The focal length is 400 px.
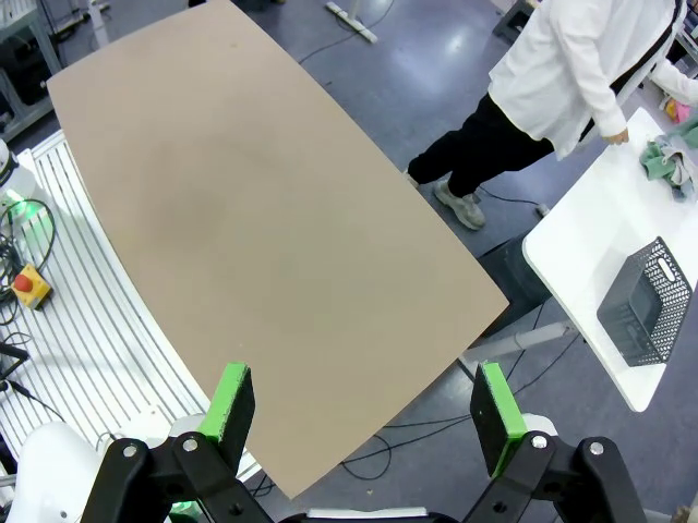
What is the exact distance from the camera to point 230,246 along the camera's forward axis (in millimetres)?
732

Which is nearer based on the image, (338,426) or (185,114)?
(338,426)

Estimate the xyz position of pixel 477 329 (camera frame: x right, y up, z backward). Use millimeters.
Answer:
(262, -124, -781)

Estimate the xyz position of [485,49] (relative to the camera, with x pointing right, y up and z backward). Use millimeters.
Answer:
(1019, 1654, -2530)

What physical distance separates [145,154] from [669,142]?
1.753 meters

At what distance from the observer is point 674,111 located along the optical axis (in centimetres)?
305.8

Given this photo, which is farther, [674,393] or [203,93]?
[674,393]

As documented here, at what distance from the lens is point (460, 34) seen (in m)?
2.533

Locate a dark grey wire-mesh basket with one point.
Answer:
[644, 305]

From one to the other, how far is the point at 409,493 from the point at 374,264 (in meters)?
1.190

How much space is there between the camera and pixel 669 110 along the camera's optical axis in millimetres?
3105

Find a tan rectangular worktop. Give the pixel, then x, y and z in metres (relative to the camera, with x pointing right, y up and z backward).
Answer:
(250,217), at (-0.197, 0.103, -0.760)

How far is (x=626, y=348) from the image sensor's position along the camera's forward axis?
0.815m

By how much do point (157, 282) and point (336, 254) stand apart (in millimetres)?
350

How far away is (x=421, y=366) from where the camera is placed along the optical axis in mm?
731

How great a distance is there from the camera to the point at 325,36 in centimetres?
221.7

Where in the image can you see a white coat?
(566, 64)

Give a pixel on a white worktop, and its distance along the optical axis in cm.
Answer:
[588, 250], 92.8 cm

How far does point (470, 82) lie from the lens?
2.337m

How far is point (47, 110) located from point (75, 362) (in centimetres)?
176.3

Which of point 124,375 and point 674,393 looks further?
point 674,393
